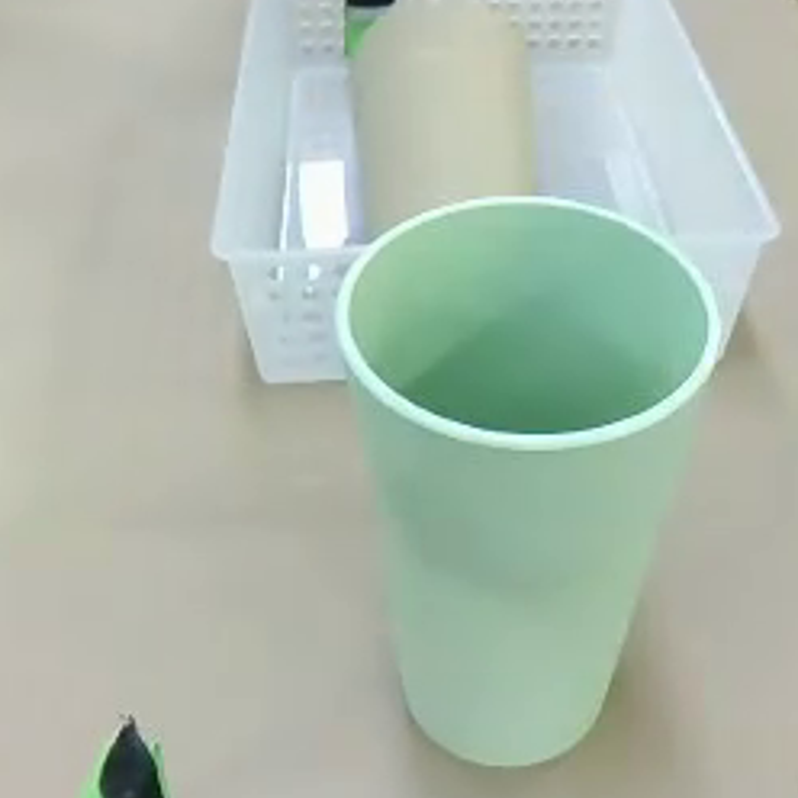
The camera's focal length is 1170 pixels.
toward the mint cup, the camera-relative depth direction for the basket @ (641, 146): closer
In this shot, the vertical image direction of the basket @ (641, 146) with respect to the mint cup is up.
